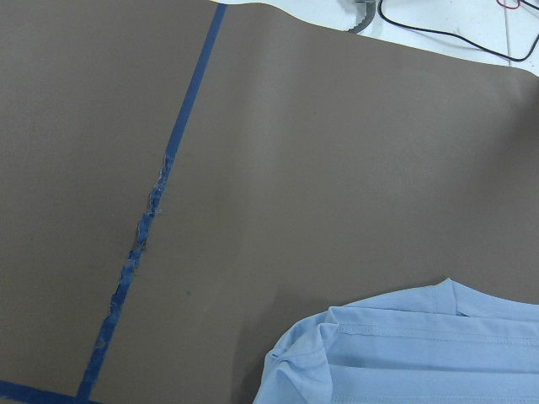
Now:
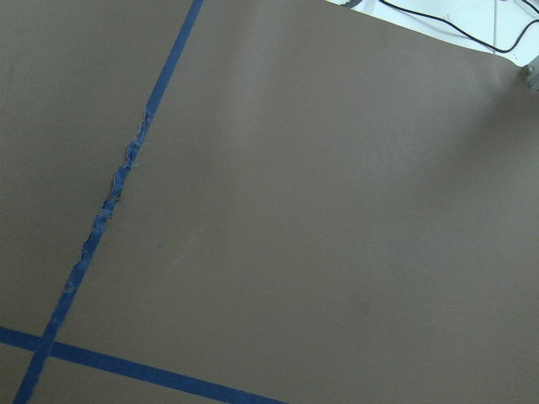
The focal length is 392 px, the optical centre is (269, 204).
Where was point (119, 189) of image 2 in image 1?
[144, 238]
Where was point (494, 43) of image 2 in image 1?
[509, 52]
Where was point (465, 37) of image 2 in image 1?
[478, 49]
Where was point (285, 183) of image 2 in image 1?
[309, 217]
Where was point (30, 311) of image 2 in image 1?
[63, 371]
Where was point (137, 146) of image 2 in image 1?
[159, 193]
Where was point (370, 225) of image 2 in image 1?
[402, 255]
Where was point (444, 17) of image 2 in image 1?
[454, 31]
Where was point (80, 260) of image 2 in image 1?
[109, 314]
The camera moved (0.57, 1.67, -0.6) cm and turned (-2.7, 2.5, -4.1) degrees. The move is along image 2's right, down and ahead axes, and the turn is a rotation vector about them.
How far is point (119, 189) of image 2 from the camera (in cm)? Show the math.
Same point in image 1: (144, 238)
Lens distortion: small
Corrected for the turn = (144, 238) rotated by (2.7, -2.5, 4.1) degrees = (124, 210)
Disparity in y = 210 - 189 = 21 px
Pixels from centre = 210 - 204 = 6 px
Depth = (focal length * move down - pixels from centre * move ahead) / disparity = (392 * 1.67 - 6 * (-0.6)) / 21 = (654.64 - (-3.6)) / 21 = 658.24 / 21 = 31.3 cm
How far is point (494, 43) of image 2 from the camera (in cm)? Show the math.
Same point in image 1: (509, 52)
Lens distortion: small
Corrected for the turn = (509, 52) rotated by (2.7, -2.5, 4.1) degrees = (501, 52)
Disparity in y = 52 - 43 = 9 px, too small to triangulate
Estimated depth: about 61.2 cm
